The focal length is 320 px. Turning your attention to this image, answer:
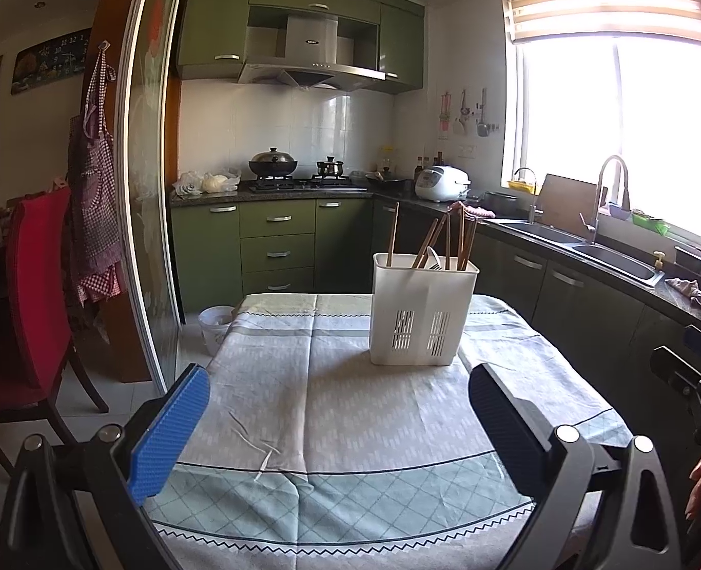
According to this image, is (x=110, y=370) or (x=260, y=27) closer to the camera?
(x=110, y=370)

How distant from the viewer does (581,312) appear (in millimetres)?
838

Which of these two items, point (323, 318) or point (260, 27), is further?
point (260, 27)

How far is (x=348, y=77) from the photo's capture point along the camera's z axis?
1.796 m

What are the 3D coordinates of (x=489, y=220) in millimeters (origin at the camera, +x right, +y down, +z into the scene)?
(634, -292, 1322)

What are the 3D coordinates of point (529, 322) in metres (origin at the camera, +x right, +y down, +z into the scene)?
(0.676, 0.143, 1.049)

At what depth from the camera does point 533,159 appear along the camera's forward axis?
61.26 inches

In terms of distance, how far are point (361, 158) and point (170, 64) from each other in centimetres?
163.0

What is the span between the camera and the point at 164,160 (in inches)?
57.00

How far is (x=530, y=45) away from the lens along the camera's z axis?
1287 mm

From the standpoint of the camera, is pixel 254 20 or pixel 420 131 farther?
pixel 420 131

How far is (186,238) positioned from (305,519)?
1705 millimetres

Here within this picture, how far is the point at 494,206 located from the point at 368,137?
1297mm

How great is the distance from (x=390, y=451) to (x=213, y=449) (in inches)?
7.72

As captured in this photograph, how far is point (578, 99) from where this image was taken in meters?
1.160

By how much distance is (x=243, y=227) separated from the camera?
5.675ft

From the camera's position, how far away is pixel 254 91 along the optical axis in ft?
6.184

